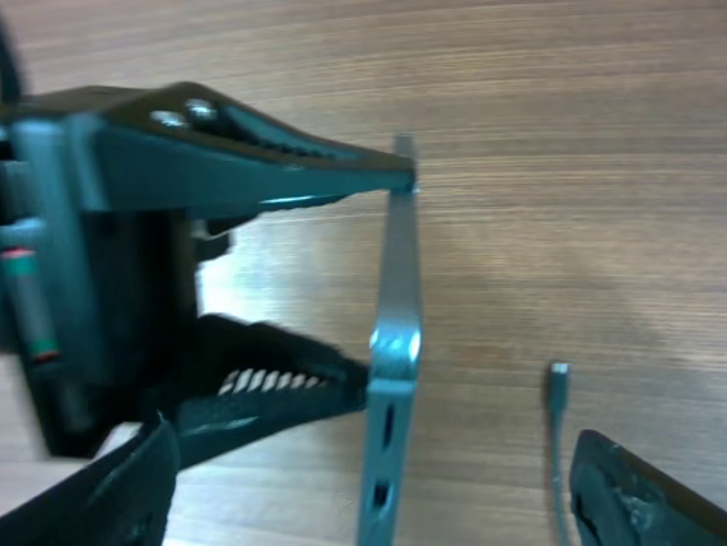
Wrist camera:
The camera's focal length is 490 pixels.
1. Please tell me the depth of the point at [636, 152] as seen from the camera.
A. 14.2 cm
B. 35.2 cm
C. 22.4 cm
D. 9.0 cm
B. 35.2 cm
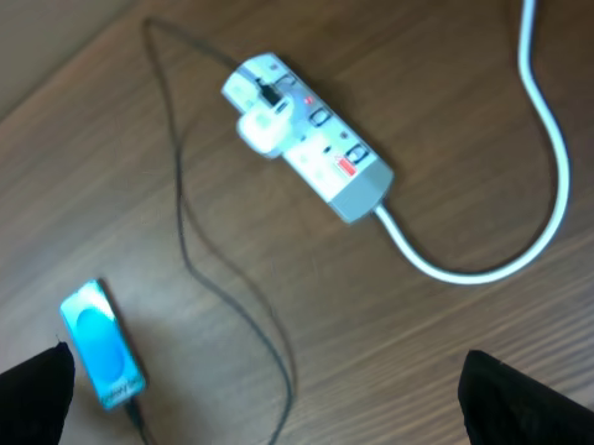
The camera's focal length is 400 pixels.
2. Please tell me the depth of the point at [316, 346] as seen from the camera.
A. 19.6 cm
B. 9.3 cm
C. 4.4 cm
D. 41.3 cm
D. 41.3 cm
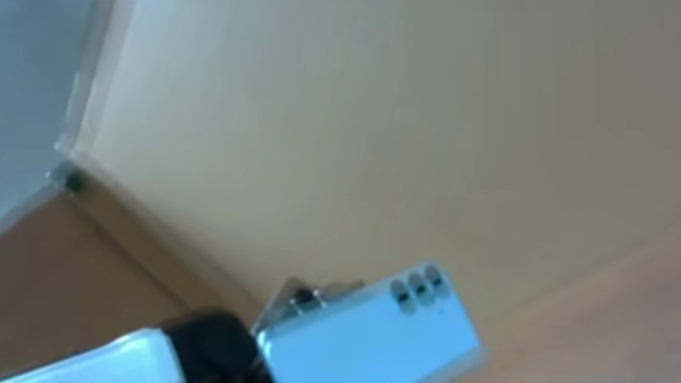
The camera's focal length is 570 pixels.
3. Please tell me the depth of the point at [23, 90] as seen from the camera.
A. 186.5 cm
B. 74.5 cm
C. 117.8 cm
A. 186.5 cm
